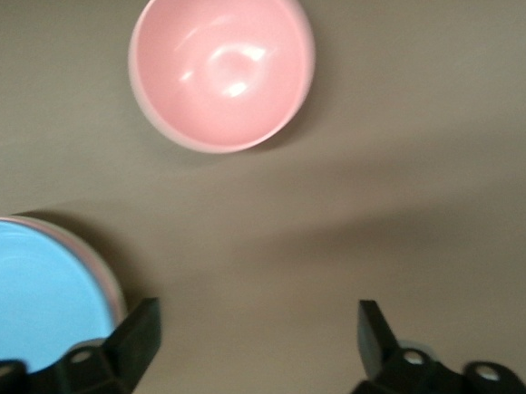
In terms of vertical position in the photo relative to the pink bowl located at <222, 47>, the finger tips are further down.
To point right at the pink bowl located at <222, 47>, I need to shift 0.04 meters left and 0.16 meters up.
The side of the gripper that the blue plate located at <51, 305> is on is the left.
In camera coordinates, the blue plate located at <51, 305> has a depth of 0.33 meters.
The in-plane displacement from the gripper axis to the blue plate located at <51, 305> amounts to 0.21 meters left and 0.08 meters down.
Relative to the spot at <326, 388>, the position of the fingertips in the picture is higher.
